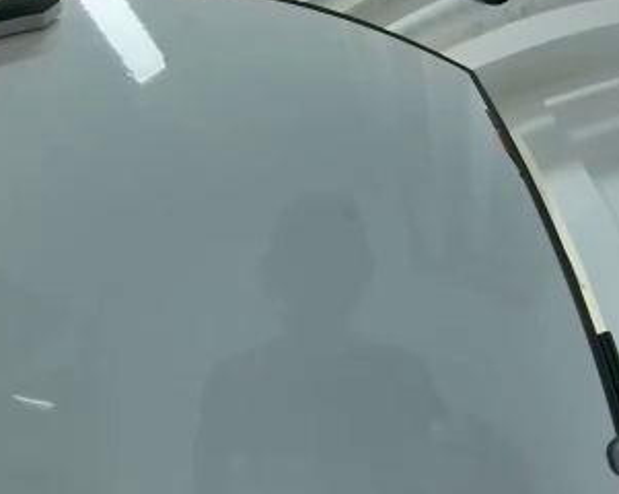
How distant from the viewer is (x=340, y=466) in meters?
0.136

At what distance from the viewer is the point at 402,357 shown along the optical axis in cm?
18.1

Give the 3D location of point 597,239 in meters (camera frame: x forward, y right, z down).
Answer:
(0.468, 0.566, -0.059)

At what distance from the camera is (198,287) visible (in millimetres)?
190

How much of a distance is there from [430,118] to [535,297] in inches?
10.19

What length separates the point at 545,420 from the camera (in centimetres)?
16.2

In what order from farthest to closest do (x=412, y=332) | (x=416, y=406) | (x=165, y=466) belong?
(x=412, y=332) → (x=416, y=406) → (x=165, y=466)

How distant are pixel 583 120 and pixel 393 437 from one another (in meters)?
0.974

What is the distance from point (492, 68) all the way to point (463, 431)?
102.8 centimetres

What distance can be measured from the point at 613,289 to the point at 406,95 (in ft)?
1.670

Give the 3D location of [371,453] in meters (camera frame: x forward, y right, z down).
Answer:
(0.142, 0.026, 0.110)

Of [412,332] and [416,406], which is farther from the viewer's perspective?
[412,332]

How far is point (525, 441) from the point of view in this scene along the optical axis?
0.494 ft

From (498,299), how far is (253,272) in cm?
19.2

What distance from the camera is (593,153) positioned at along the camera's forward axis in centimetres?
59.1

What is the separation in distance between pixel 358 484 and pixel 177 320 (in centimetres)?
13.2

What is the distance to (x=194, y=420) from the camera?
14.5cm

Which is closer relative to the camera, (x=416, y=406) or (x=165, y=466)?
(x=165, y=466)

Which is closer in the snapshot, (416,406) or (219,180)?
(416,406)

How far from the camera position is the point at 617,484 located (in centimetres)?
12.4

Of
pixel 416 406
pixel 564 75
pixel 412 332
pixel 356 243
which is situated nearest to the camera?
pixel 416 406

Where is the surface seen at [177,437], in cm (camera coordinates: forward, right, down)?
(13.9, -7.1, 8.5)

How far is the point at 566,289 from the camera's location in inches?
10.14
